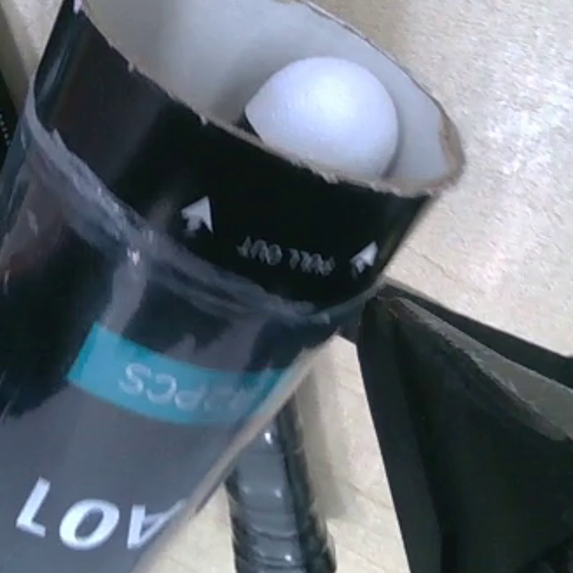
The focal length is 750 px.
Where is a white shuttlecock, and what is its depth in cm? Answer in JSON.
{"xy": [322, 112], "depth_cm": 12.1}
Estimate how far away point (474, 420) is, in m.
0.104
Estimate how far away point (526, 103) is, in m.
0.172
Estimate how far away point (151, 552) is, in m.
0.144
